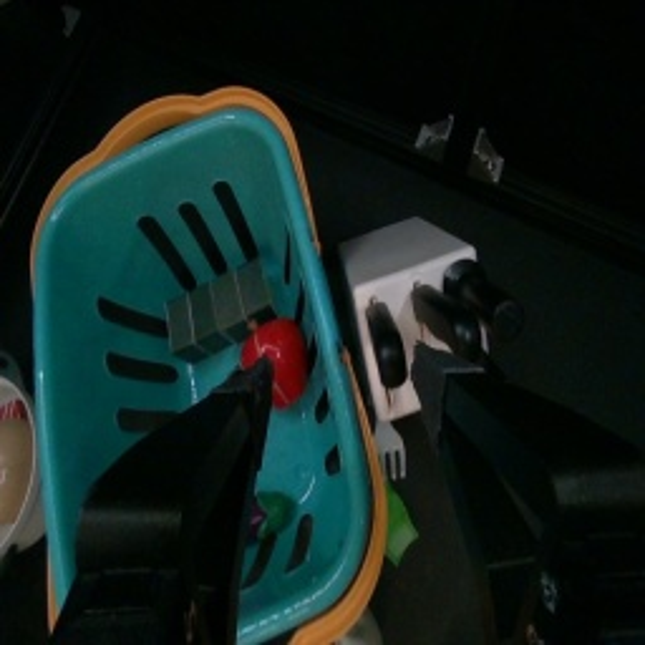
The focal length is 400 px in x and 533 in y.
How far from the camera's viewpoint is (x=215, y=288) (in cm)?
35.4

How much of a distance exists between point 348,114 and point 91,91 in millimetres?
317

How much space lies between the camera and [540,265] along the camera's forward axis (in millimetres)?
377

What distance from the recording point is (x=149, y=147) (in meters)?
0.282

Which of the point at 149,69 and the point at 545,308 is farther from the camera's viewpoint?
the point at 149,69

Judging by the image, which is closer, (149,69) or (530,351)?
(530,351)

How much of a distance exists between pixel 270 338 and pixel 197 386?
0.103 m

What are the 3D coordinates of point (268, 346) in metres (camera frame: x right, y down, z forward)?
(-0.046, 0.016, 0.324)

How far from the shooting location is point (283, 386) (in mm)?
327

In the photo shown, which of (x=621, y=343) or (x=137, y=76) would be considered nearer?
(x=621, y=343)

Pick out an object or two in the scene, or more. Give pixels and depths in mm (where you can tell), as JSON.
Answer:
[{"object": "teal basket", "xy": [104, 177], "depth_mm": 282}, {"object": "white knobbed block", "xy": [404, 278]}, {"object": "cleaver", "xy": [386, 343]}]

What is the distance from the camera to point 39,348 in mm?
261

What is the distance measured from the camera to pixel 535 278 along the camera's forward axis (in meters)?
0.375

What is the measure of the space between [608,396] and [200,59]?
48.8 centimetres

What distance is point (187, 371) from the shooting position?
38.4 centimetres

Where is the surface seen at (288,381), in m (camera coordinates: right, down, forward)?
(-0.030, 0.038, 0.328)

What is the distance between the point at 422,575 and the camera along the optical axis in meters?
0.335

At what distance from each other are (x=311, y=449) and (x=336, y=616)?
5.67 inches
